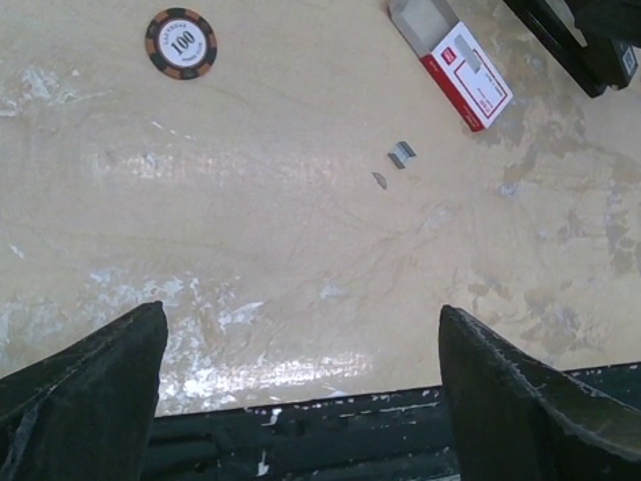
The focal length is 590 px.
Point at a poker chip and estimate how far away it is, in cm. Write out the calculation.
Location: (178, 34)
Edges: (145, 44), (216, 44)
Apparent size = 216 − 145 = 71 px
Actual size ≈ 3.9 cm
Depth = focal length × actual size / apparent size = 590 × 3.9 / 71 = 32.4 cm
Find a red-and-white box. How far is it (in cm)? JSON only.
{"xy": [437, 37], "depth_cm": 39.9}
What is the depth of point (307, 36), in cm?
36.3
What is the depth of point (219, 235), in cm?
33.9
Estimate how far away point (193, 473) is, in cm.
32.7
